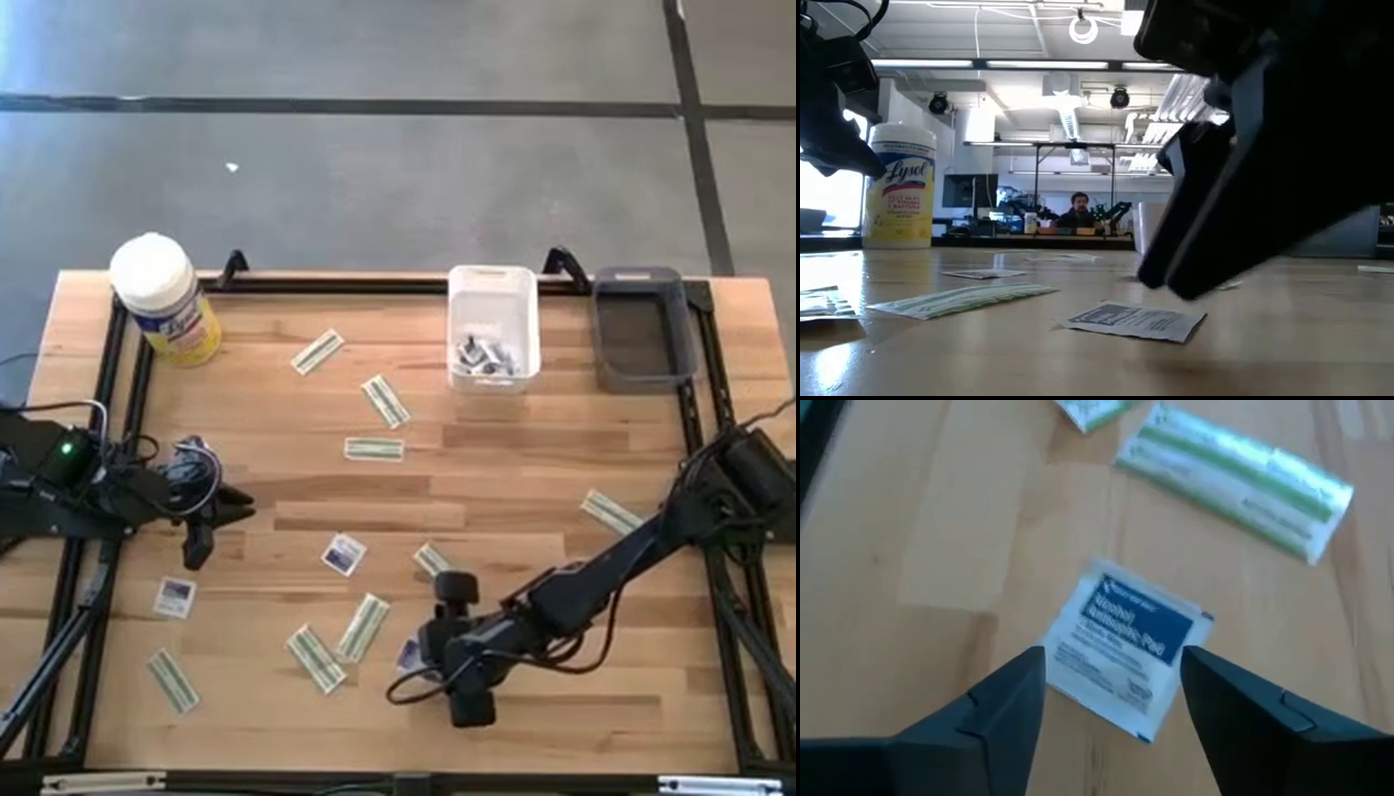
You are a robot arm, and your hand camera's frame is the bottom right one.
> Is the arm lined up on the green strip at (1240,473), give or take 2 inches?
no
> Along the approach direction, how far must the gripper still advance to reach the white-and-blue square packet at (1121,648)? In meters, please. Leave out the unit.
0.013
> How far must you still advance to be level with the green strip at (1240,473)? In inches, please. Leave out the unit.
2.2
